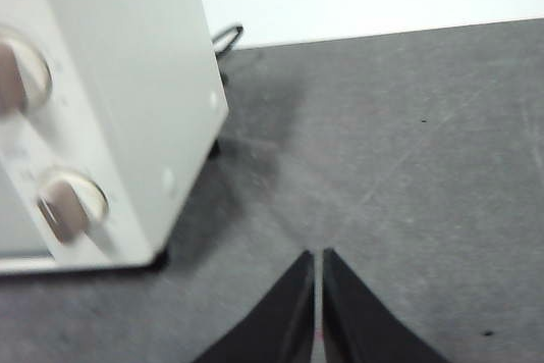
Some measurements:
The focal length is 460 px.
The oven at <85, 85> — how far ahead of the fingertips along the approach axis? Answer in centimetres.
11.3
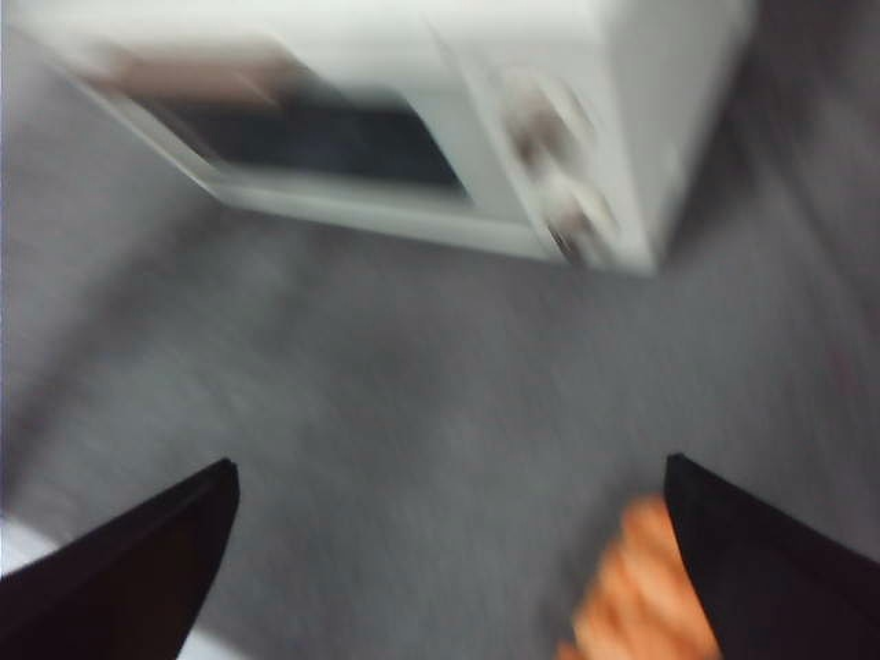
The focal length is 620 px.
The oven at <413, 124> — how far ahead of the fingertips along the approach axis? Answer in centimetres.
20.8
